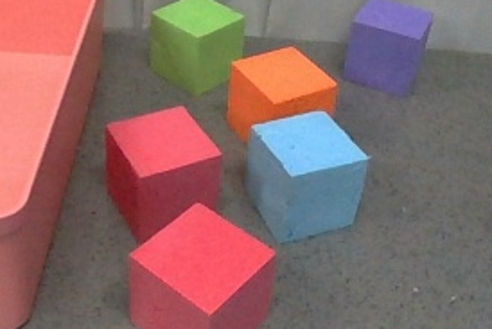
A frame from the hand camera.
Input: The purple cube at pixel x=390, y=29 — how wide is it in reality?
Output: Around 6.4 centimeters, I'd say.
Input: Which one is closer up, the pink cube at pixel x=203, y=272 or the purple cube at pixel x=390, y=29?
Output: Going with the pink cube.
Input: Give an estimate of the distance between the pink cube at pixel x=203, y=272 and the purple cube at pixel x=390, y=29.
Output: Estimated: 33.3 centimeters.
